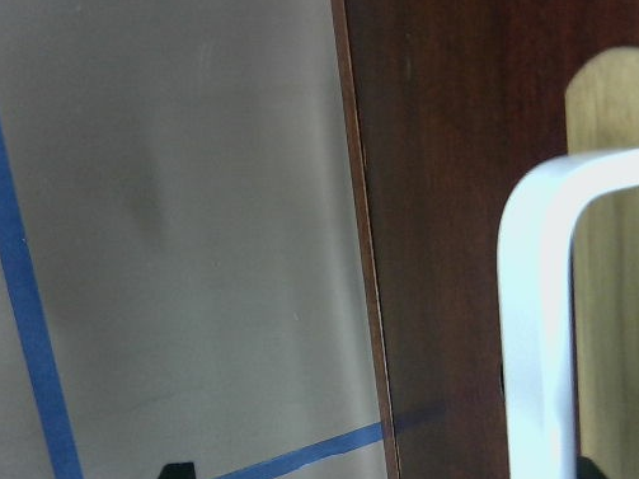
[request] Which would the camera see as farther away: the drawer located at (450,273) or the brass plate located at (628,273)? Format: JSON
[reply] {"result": "drawer"}
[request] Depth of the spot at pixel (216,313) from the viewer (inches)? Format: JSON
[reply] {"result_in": 10.0}
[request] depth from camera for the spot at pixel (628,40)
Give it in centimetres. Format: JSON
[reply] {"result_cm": 12.8}
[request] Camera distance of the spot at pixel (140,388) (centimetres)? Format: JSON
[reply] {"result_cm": 24.5}
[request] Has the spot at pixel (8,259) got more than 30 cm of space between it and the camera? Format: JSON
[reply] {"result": false}
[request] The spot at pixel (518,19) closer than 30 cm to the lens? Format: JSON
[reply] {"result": true}
